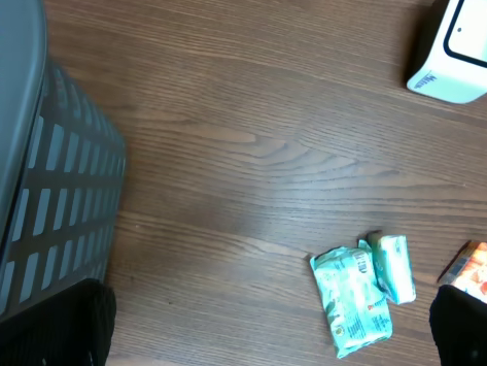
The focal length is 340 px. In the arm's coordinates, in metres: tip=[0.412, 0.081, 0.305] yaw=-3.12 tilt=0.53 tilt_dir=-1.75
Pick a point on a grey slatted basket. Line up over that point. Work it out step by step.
Grey slatted basket: pixel (5, 189)
Spot straight below the gripper: (238, 224)
Gap right in the image ≈ -0.101 m
Gap up in the image ≈ 0.031 m
Image right, in the arm's axes = (cos(yaw), sin(yaw)) = (cos(-3.12), sin(-3.12)) = (-1.000, -0.022)
Image up, in the arm's axes = (-sin(yaw), cos(yaw)) = (0.022, -1.000)
Move = gap right · image right + gap up · image up = -0.101 · (-1.000, -0.022) + 0.031 · (0.022, -1.000) = (0.102, -0.029) m
Goal = tip + move = (0.412, 0.081) + (0.102, -0.029) = (0.514, 0.052) m
Distance to move = √(0.102² + (-0.029)²) = 0.106 m
Already lined up (within 0.02 m)? 0.106 ≥ 0.02, so no
